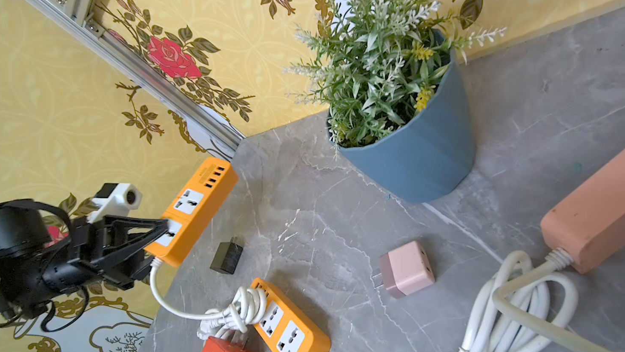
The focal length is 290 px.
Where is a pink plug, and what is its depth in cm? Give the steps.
Location: (407, 272)
Opposite edges: (382, 280), (428, 260)
Size in the image = sqrt((428 - 382)^2 + (280 - 260)^2) = 50 px
True size: about 4.8 cm
Distance = focal length * true size / size in the image = 290 * 4.8 / 50 = 27.8 cm
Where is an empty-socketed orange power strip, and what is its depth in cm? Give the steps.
Location: (188, 215)
Opposite edges: (158, 258), (225, 161)
Size in the image = sqrt((225 - 158)^2 + (258 - 161)^2) = 118 px
True size: about 14.7 cm
Distance = focal length * true size / size in the image = 290 * 14.7 / 118 = 36.1 cm
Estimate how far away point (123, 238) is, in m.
0.350
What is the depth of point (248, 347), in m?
0.411
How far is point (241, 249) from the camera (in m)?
0.542
